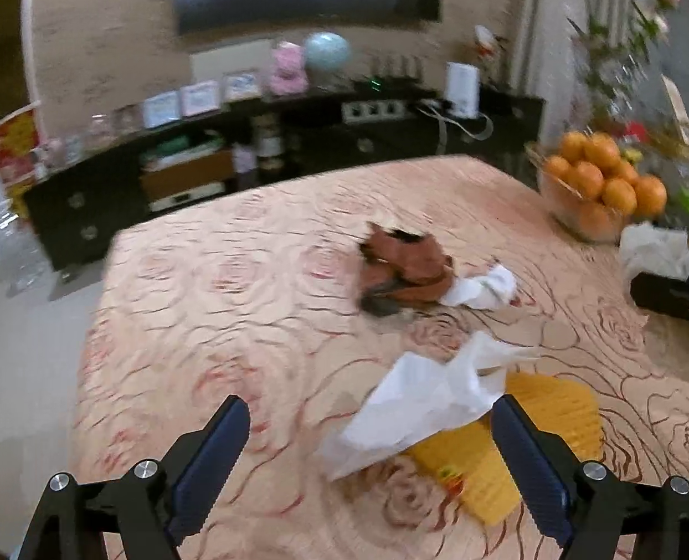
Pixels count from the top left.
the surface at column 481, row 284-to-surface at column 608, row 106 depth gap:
0.11 m.
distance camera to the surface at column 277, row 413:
0.22 m.
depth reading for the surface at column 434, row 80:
1.64 m.
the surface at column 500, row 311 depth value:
0.28 m.
